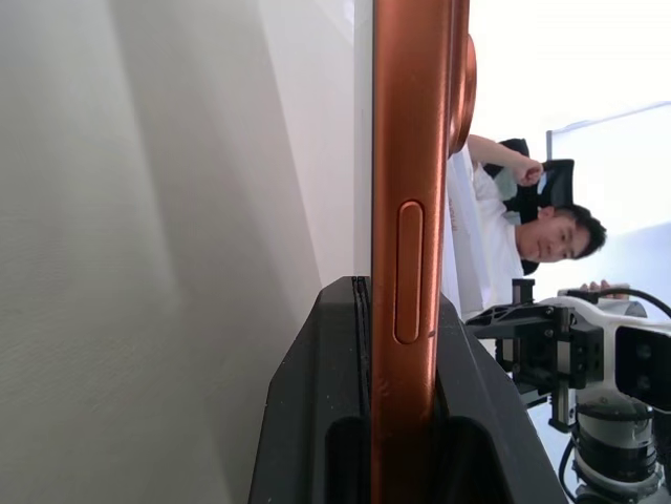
farthest of the spot at (554, 389) and the spot at (420, 480)	the spot at (554, 389)
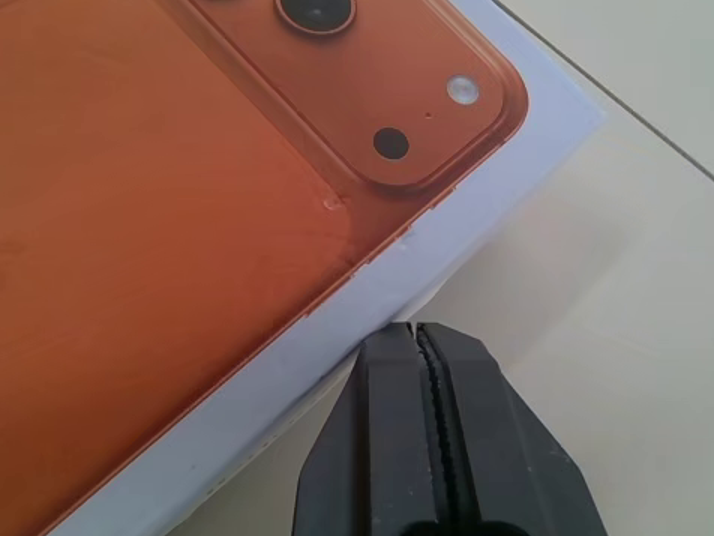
farthest of the spot at (566, 128) and the spot at (246, 364)	the spot at (566, 128)
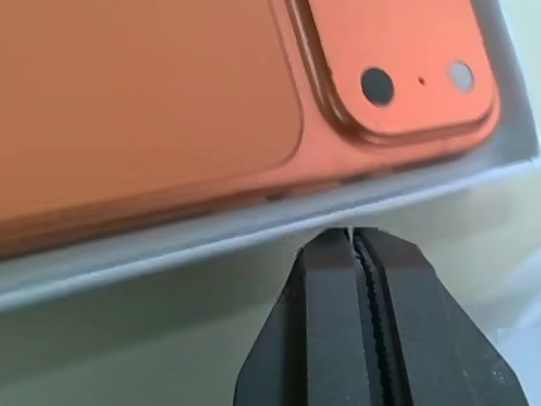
farthest of the spot at (305, 235) and the spot at (357, 247)	the spot at (305, 235)
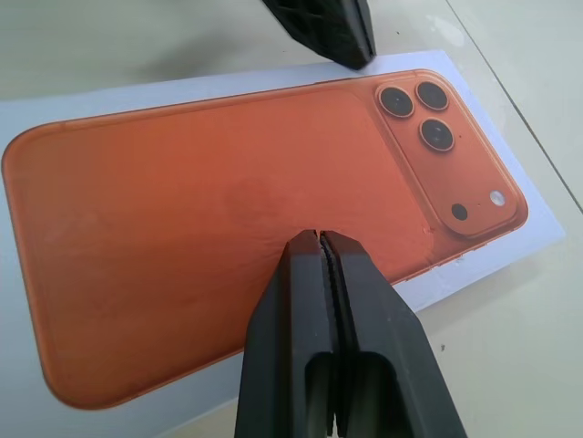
farthest of the spot at (215, 51) and the spot at (140, 412)	the spot at (215, 51)
